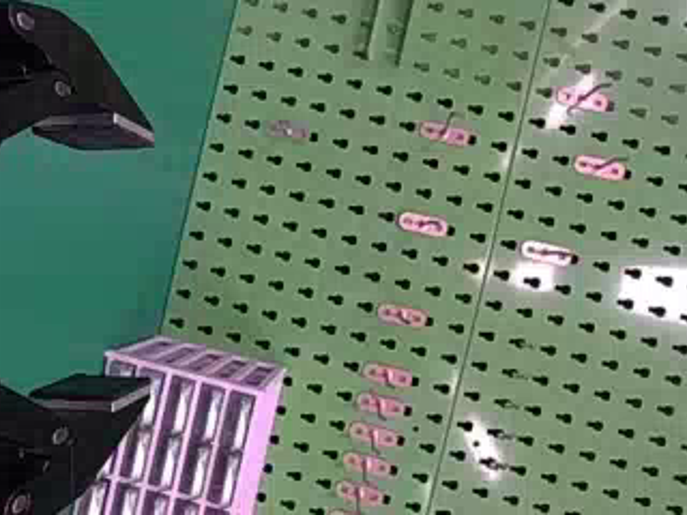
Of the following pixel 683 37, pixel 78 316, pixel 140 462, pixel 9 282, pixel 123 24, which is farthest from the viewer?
pixel 683 37

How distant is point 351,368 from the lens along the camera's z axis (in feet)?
2.545

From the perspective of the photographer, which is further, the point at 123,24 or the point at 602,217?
the point at 602,217

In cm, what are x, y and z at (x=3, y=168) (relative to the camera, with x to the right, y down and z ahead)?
(-29.2, -7.6, 39.9)

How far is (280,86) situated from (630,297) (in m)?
0.655

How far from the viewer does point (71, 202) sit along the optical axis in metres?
0.492

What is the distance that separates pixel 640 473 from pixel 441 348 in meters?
0.370

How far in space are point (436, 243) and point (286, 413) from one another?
0.370m

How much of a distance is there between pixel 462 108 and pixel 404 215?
196 millimetres

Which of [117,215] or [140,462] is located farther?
[140,462]

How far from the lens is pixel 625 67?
2.367 ft

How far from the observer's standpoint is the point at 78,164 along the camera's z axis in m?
0.489

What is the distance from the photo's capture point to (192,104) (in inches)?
27.60

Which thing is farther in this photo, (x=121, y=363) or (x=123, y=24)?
(x=121, y=363)

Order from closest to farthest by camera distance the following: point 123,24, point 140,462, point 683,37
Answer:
point 123,24 → point 140,462 → point 683,37

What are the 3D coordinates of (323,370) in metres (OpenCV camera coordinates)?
(-0.033, 0.184, 0.757)

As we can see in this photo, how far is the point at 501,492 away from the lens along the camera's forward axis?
0.734 m

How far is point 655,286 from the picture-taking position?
716mm

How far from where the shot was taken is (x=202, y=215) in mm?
773

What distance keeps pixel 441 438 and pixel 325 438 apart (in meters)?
0.188

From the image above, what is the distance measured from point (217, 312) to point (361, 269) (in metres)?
0.248

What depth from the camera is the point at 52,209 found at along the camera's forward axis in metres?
0.467

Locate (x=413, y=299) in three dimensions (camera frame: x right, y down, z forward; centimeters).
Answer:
(11.3, 6.8, 74.6)
